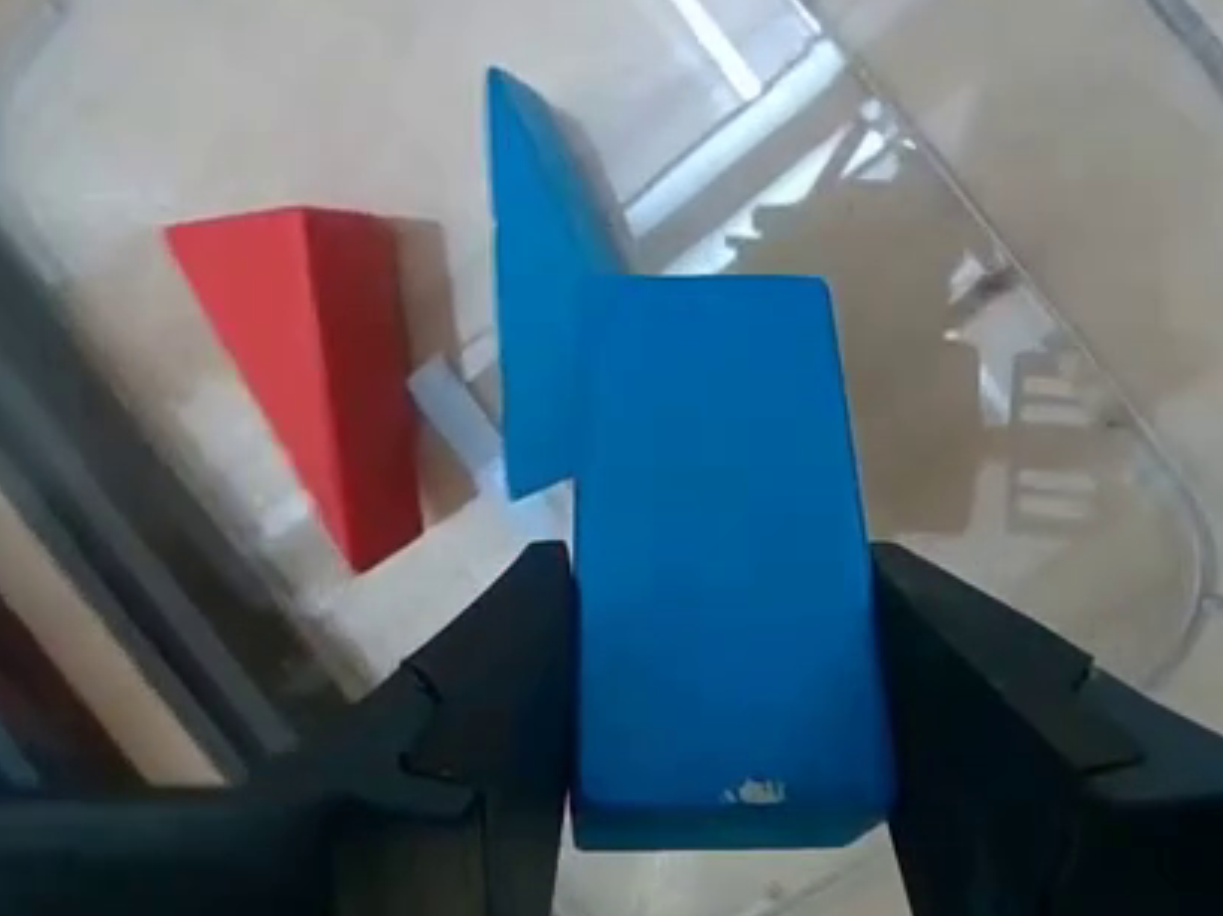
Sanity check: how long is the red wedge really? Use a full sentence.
Tip to tip, the red wedge measures about 5.8 centimetres.

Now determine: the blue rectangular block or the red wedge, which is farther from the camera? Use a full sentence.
Of the blue rectangular block and the red wedge, the one farther from the camera is the red wedge.

